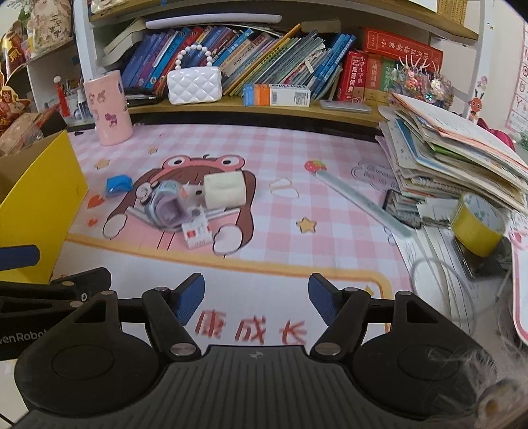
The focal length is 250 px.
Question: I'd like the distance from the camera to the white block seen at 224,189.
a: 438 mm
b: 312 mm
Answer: b: 312 mm

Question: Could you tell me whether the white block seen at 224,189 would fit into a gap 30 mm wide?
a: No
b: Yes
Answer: a: No

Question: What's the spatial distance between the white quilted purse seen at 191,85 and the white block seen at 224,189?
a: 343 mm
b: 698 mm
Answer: a: 343 mm

